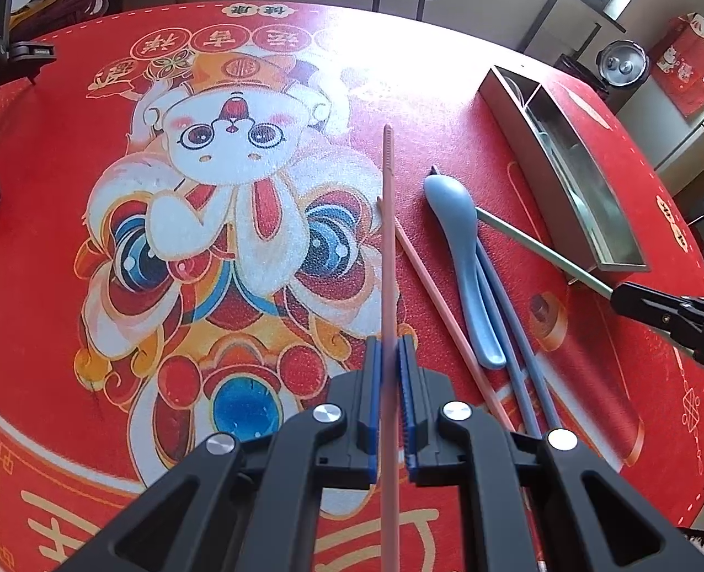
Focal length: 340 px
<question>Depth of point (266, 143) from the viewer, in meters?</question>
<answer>0.23 meters</answer>
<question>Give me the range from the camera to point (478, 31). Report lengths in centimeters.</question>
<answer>105 centimeters</answer>
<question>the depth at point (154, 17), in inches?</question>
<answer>12 inches</answer>
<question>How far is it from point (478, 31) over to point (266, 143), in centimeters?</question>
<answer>138 centimeters</answer>
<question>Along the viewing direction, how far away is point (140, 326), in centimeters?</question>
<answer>16 centimeters</answer>
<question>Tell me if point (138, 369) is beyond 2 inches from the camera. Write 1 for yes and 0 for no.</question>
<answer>1</answer>
